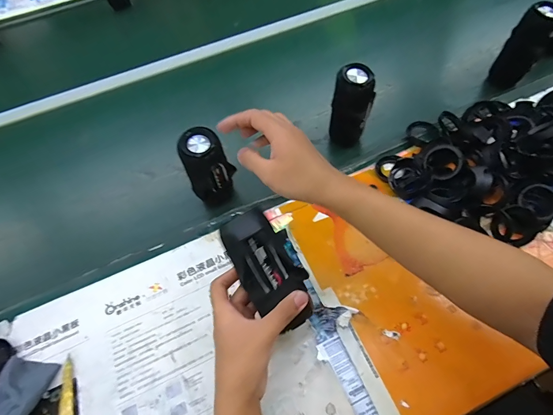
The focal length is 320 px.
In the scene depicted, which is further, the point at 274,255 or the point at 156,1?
the point at 156,1

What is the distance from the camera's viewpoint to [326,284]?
477 mm

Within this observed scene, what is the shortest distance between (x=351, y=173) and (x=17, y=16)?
1259mm

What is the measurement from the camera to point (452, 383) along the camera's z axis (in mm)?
395

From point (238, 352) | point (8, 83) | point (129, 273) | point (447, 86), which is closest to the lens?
point (238, 352)

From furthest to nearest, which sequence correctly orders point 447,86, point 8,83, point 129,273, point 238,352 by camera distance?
point 8,83 > point 447,86 > point 129,273 > point 238,352

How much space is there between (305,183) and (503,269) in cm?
22.6

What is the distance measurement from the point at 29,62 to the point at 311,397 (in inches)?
50.78

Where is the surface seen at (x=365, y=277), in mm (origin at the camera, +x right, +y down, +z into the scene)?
(133, 105, 475)

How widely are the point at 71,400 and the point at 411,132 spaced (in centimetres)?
70.2

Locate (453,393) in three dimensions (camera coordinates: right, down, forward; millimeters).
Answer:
(220, 230, 390)

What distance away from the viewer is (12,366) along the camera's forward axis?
451mm

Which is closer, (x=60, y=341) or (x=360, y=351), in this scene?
(x=360, y=351)

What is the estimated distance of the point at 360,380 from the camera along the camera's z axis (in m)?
0.407

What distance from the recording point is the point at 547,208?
1.547 ft

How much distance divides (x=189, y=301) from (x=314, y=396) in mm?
222

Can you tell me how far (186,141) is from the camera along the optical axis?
0.490 m

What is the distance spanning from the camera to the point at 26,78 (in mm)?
1065

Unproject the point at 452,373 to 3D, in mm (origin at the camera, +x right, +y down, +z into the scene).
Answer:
(224, 211, 401)

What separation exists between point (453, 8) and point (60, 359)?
1.359 meters

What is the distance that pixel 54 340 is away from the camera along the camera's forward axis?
0.480m

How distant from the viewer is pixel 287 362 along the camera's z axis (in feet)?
1.401

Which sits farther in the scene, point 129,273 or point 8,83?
point 8,83
